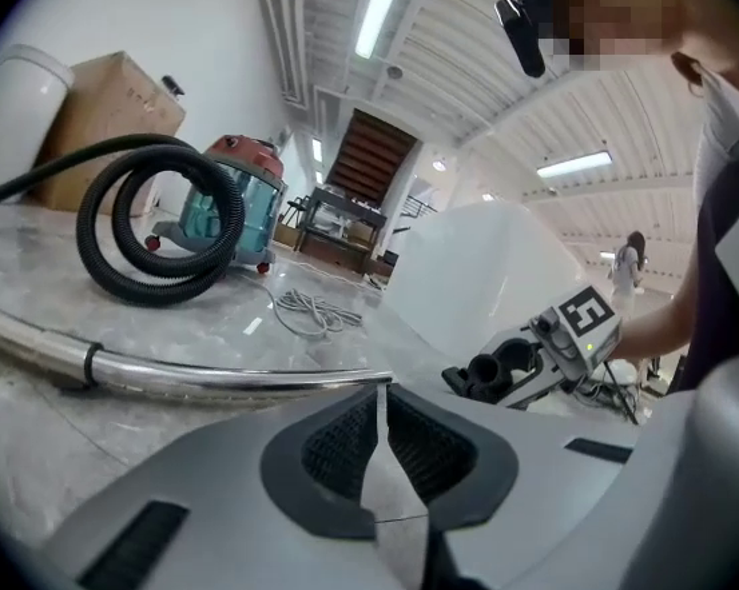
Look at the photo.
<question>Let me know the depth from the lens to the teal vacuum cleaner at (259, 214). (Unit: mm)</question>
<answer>~584 mm</answer>
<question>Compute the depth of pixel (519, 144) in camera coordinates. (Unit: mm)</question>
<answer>~2217 mm</answer>
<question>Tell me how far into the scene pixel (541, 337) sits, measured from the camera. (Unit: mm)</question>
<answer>~211 mm</answer>
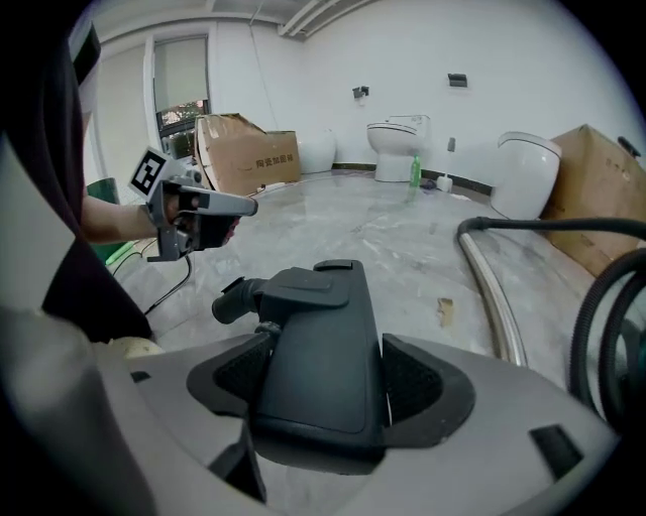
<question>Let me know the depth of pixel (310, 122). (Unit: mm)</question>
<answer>~1940 mm</answer>
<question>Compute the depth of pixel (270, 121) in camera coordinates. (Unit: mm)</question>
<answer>~1891 mm</answer>
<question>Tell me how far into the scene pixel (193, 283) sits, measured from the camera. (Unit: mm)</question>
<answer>~296 mm</answer>
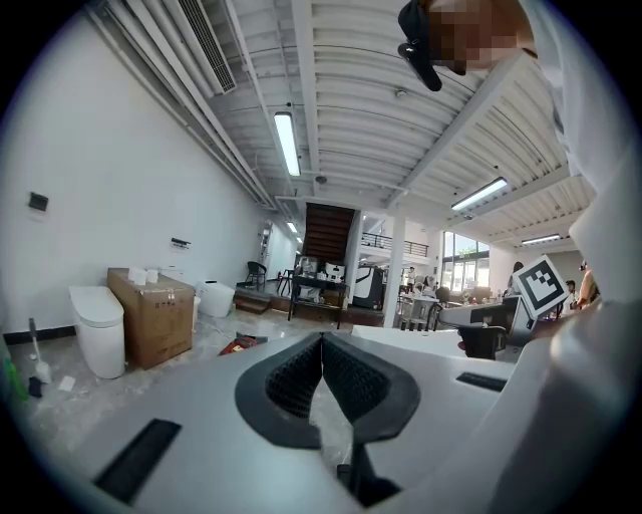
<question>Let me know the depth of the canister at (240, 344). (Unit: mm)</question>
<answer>~832 mm</answer>
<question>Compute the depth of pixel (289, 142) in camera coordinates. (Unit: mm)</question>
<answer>~1628 mm</answer>
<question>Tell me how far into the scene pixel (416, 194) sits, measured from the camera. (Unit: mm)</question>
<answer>~2534 mm</answer>
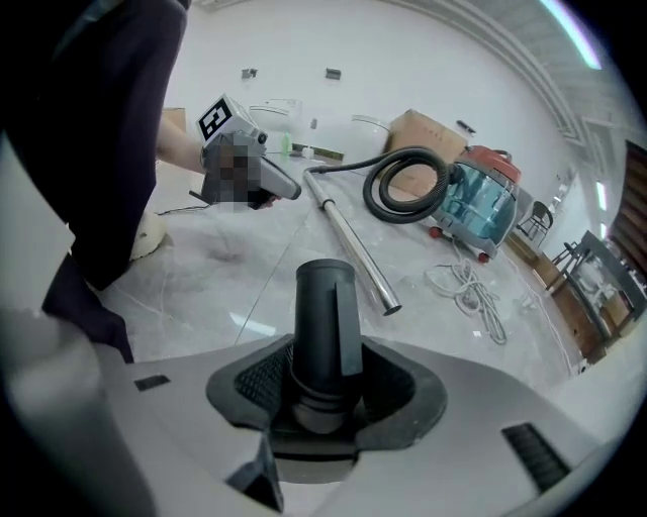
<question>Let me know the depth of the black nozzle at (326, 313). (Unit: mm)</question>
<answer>~85 mm</answer>
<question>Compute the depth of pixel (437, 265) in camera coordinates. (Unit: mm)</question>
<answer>~389 mm</answer>
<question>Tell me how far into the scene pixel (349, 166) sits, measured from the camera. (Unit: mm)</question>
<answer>~883 mm</answer>
